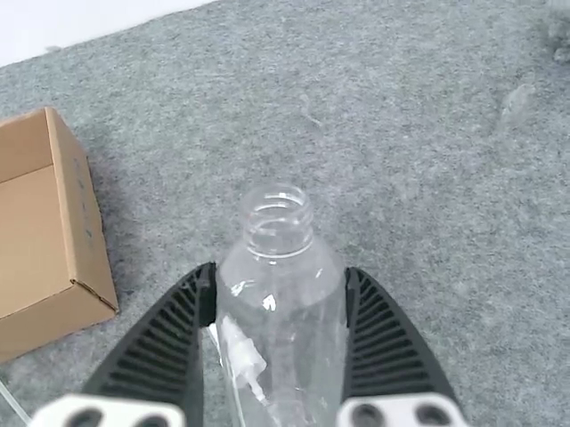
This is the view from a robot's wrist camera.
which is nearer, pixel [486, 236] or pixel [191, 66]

pixel [486, 236]

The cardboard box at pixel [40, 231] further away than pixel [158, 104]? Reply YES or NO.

NO

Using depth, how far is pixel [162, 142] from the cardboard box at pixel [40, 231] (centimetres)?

12.8 centimetres

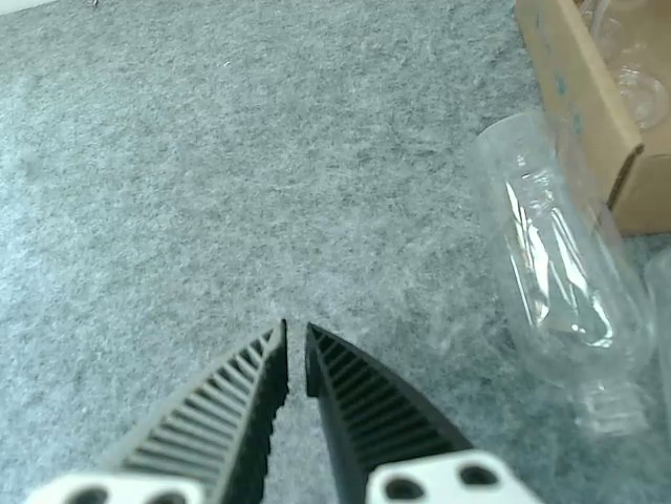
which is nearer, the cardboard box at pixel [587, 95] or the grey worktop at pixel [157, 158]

the cardboard box

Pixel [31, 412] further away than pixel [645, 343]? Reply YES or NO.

YES

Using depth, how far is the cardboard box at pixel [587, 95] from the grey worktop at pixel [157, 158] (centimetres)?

22.4 centimetres

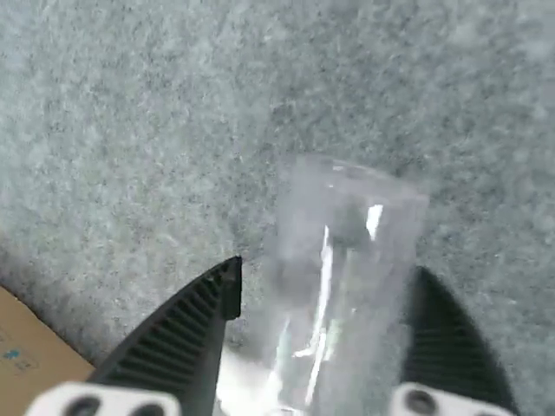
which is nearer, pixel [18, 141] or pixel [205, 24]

pixel [205, 24]

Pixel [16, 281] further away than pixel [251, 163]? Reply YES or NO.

YES

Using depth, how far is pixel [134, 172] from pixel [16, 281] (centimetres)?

11.1 centimetres

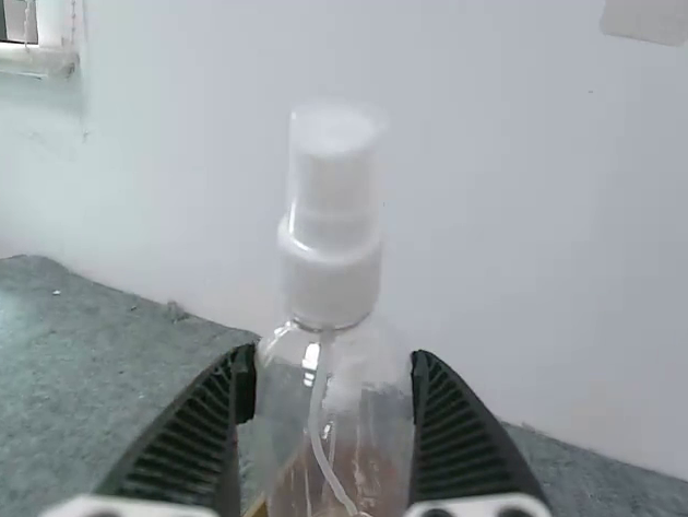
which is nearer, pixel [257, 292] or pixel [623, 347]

pixel [623, 347]

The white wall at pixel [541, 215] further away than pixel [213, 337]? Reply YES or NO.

NO

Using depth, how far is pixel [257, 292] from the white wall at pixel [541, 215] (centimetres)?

30.7 centimetres

